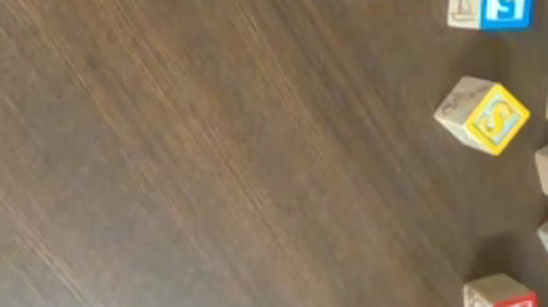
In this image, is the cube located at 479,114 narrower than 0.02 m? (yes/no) No.
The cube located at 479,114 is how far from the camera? ~0.371 m.
